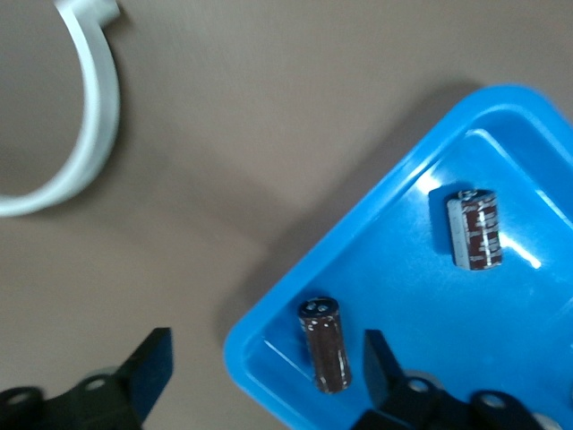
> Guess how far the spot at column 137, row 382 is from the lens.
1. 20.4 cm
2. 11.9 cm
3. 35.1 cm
2. 11.9 cm
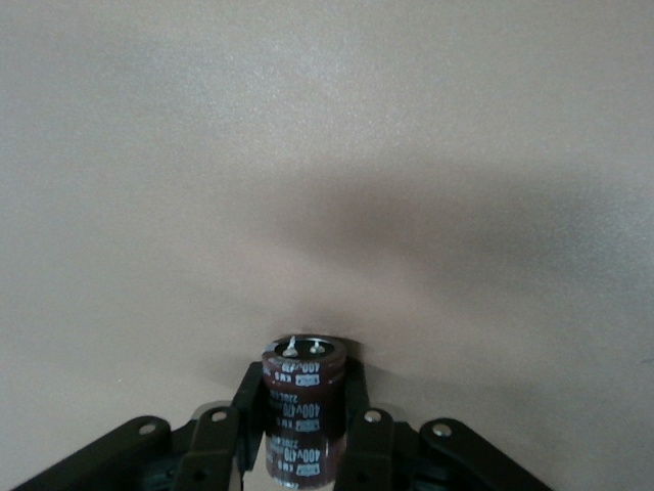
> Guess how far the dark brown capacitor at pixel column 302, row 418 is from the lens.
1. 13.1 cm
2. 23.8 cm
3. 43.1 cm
1. 13.1 cm
